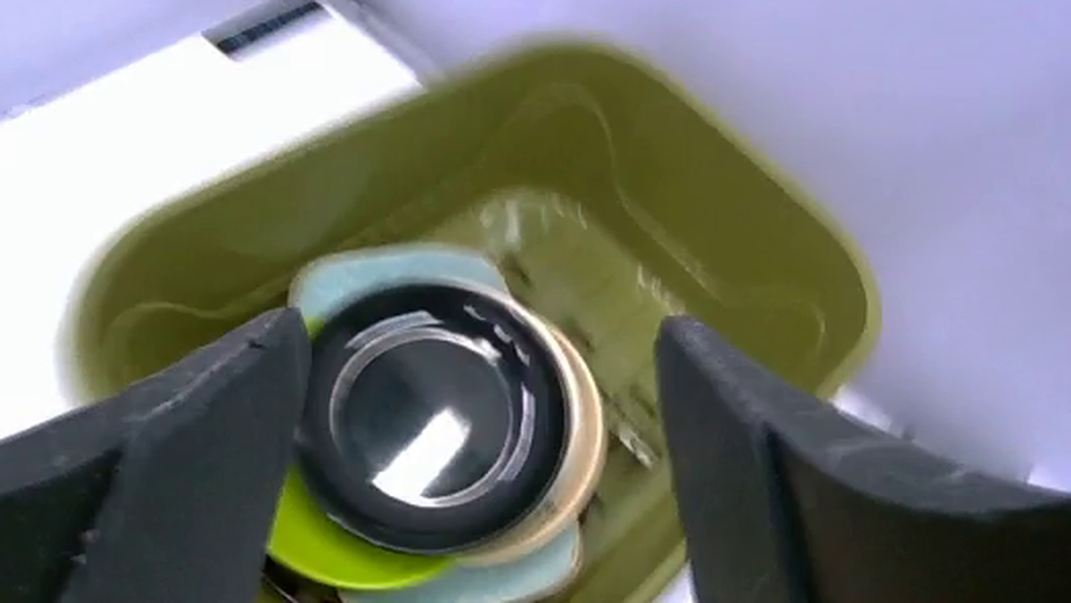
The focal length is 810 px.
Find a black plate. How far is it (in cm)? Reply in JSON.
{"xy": [431, 427], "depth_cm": 40.8}
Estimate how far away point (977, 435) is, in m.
0.599
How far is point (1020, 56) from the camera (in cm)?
43.9
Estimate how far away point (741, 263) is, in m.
0.524
